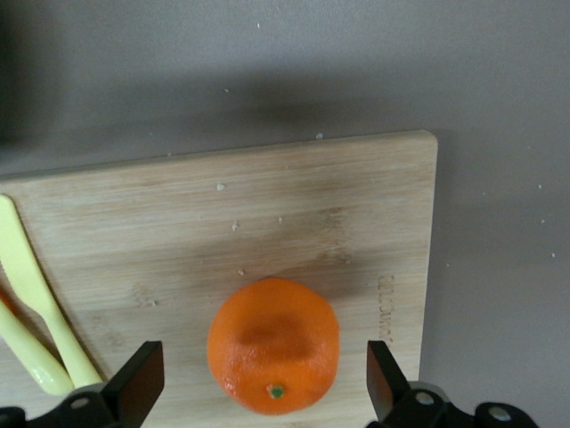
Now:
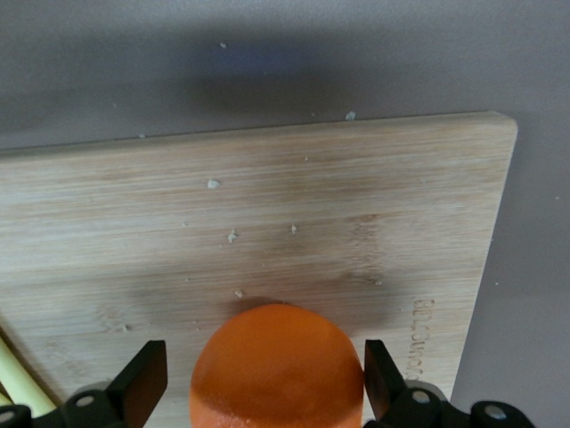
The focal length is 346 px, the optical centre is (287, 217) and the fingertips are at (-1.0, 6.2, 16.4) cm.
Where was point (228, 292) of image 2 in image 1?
[233, 271]
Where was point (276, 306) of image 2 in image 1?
[270, 280]
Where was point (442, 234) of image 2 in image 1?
[392, 221]
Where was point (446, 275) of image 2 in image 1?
[400, 255]
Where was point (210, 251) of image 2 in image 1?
[219, 238]
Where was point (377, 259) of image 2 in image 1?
[345, 243]
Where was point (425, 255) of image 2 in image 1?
[381, 239]
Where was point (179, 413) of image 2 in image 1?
[195, 380]
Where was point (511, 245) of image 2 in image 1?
[453, 232]
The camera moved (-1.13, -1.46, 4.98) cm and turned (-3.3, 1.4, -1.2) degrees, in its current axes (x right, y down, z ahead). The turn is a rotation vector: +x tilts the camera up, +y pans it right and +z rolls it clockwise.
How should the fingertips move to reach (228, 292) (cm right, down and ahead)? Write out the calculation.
Same point in image 1: (233, 271)
Lens distortion: small
Without the rotation = (233, 271) rotated by (3.3, -1.4, 1.2) degrees = (224, 250)
Parallax in y = 250 - 292 = -42 px
Pixels from centre = 250 - 217 = 33 px
Depth = (focal length * move down - pixels from centre * move ahead) / parallax = (346 * (-1.46) - 33 * 4.98) / (-42) = (-505.16 - 164.34) / (-42) = -669.5 / (-42) = 15.9 cm
Right of the camera = (x - centre x) * depth / focal length = (228 - 287) * 15.9 / 346 = -2.7 cm
Down from the camera = (y - centre y) * depth / focal length = (292 - 217) * 15.9 / 346 = 3.4 cm
Offset = (right, down, depth) - fingertips = (-2.7, 3.4, 15.9) - (-1.0, 6.2, 16.4) = (-1.7, -2.8, -0.5) cm
Would closing now pinch that exact spot? no
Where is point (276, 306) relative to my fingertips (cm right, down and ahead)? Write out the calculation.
Same point in image 1: (270, 280)
Lens distortion: small
Without the rotation = (270, 280) rotated by (3.3, -1.4, 1.2) degrees = (261, 259)
Parallax in y = 259 - 306 = -47 px
Pixels from centre = 259 - 217 = 42 px
Depth = (focal length * move down - pixels from centre * move ahead) / parallax = (346 * (-1.46) - 42 * 4.98) / (-47) = (-505.16 - 209.16) / (-47) = -714.32 / (-47) = 15.2 cm
Right of the camera = (x - centre x) * depth / focal length = (276 - 287) * 15.2 / 346 = -0.5 cm
Down from the camera = (y - centre y) * depth / focal length = (306 - 217) * 15.2 / 346 = 3.9 cm
Offset = (right, down, depth) - fingertips = (-0.5, 3.9, 15.2) - (-1.0, 6.2, 16.4) = (0.5, -2.3, -1.2) cm
Would closing now pinch that exact spot? no
